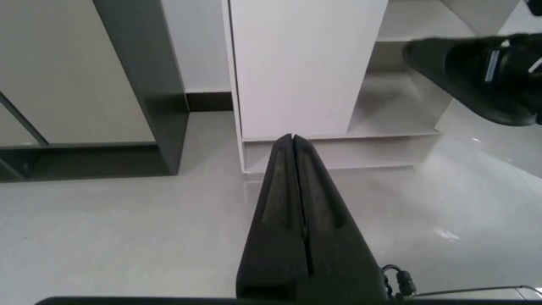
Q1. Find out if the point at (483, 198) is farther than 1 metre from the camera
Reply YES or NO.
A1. NO.

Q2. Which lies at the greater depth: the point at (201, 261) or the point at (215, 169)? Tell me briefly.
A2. The point at (215, 169), I'd say.

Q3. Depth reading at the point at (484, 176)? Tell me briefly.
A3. Close to 0.747 metres.

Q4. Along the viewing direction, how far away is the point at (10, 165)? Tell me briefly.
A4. 0.643 metres from the camera.

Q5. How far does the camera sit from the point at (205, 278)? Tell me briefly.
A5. Maybe 0.571 metres.

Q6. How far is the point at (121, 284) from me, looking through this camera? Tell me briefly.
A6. 0.561 metres.

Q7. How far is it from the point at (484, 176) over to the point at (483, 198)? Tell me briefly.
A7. Somewhere around 0.075 metres.

